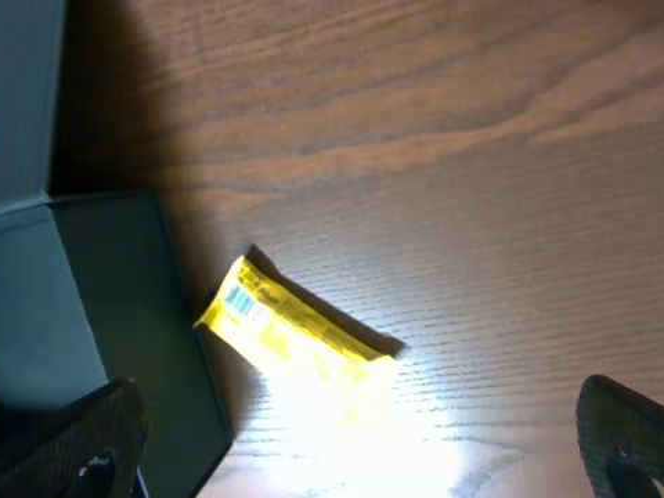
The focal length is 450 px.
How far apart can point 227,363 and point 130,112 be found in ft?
0.555

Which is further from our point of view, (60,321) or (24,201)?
(60,321)

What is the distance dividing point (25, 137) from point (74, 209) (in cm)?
4.0

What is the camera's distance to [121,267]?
0.244m

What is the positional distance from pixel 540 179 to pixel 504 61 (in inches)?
2.49

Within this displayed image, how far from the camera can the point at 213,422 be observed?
293 mm

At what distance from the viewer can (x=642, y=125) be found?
0.705ft

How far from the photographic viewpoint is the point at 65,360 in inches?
12.95

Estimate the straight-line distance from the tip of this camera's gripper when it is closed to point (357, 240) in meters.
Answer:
0.172

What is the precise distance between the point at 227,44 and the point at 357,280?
0.506 feet

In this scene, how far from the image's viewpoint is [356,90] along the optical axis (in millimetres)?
245

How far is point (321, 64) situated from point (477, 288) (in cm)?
15.2

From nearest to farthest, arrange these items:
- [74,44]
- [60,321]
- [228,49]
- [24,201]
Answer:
[24,201]
[228,49]
[74,44]
[60,321]

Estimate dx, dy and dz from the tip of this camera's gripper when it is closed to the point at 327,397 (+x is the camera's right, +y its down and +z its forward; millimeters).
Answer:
(-7, 55, 176)

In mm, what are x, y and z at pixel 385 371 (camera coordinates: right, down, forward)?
(32, 72, 264)

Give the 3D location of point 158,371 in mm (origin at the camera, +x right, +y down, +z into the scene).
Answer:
(-96, 68, 253)

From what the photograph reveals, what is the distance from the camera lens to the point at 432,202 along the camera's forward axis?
0.248 m

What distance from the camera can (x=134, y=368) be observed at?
236mm

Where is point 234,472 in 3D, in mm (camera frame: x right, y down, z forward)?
(-68, 157, 318)

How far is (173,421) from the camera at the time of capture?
10.02 inches

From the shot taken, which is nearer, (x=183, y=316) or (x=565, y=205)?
(x=565, y=205)

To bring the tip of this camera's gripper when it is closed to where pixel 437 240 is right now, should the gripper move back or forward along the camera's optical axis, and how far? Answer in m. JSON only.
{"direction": "forward", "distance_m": 0.156}

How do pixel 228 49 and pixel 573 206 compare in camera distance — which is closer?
pixel 573 206

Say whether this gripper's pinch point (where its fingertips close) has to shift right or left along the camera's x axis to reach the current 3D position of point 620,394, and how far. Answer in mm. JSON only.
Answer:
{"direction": "right", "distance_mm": 48}

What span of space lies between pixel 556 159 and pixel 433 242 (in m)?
0.077

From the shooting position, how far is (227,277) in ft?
0.893

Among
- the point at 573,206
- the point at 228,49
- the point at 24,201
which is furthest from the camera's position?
the point at 228,49
